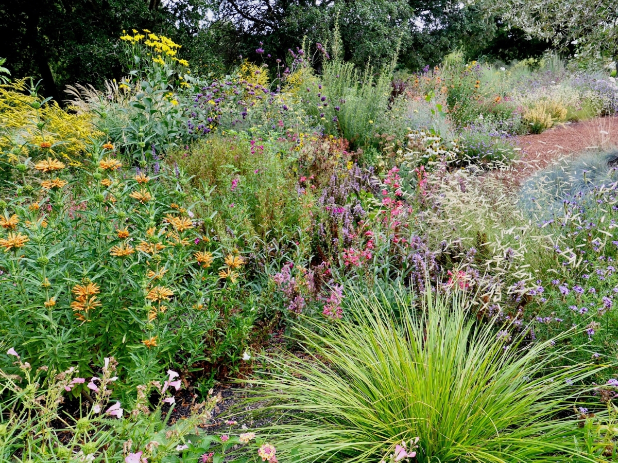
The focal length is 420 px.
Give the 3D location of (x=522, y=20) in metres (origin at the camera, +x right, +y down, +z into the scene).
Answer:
(3.15, -3.11, 6.14)

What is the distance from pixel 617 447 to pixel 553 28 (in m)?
6.26

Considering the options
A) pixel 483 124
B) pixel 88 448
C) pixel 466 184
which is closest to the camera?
pixel 88 448

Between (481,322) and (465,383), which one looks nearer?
(465,383)

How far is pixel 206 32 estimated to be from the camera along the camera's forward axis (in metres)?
14.5

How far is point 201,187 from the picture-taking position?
384 centimetres

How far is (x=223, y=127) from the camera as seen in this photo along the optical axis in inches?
221

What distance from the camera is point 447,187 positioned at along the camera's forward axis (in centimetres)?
326

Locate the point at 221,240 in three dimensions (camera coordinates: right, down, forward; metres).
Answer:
(-0.52, 0.05, 2.46)

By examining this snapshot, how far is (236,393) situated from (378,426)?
83 centimetres

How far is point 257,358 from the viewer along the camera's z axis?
2.16 metres

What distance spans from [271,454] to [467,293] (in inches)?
69.0

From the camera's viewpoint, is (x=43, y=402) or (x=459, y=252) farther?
(x=459, y=252)

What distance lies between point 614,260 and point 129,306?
8.94ft

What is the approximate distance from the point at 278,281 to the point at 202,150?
91.2 inches

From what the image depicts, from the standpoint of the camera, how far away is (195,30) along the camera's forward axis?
47.7ft

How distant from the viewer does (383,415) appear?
5.32 feet

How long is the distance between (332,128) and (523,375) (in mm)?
4755

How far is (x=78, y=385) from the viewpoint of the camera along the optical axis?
5.74ft

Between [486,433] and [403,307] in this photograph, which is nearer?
[486,433]

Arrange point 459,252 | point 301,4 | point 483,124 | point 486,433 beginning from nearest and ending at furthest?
point 486,433, point 459,252, point 483,124, point 301,4

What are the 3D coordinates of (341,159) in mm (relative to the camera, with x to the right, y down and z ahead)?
(381, -850, 4930)

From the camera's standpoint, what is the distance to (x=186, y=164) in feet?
13.0
